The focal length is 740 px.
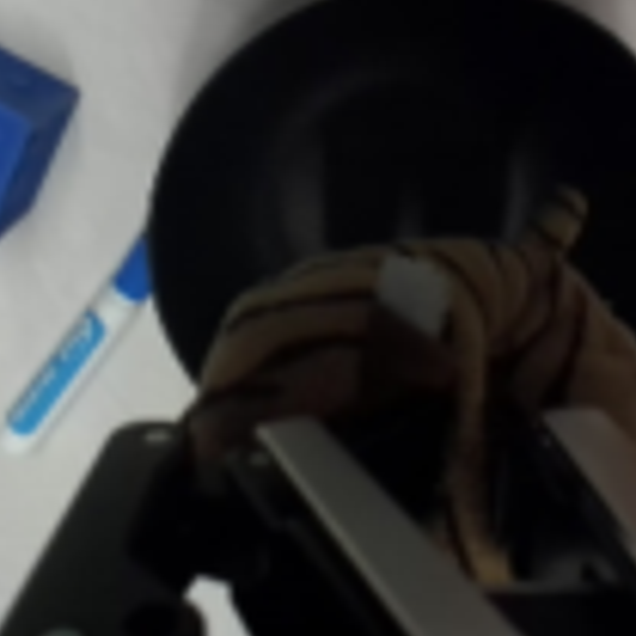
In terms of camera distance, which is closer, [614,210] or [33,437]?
[614,210]

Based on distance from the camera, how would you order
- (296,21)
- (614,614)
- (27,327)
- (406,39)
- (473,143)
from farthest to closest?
(27,327), (473,143), (406,39), (296,21), (614,614)

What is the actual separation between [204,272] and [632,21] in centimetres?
17.8

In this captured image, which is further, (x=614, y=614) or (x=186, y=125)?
(x=186, y=125)

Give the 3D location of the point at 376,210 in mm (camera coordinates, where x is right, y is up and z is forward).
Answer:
(22, 42, 288)

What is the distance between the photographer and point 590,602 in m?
0.09

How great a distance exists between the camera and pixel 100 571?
8.9 cm

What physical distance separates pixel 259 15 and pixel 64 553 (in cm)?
22.1

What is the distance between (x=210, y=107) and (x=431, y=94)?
89 millimetres

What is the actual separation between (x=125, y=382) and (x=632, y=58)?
0.23m

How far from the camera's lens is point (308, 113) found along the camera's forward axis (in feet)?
0.89

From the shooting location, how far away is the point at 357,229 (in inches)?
11.44

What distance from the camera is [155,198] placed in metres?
0.23

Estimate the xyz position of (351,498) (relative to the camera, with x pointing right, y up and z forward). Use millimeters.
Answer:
(4, -23, 94)

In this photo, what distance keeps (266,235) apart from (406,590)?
21.9 cm

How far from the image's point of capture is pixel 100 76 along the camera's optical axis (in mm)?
273

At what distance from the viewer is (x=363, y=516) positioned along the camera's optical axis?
0.296 ft

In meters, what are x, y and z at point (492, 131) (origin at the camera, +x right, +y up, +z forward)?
(0.065, 0.070, 0.275)

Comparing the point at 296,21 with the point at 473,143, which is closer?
the point at 296,21

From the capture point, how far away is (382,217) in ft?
0.95

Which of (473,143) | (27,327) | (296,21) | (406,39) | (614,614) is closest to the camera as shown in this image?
(614,614)

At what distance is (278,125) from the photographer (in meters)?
0.27

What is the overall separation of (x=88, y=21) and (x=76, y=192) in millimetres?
65
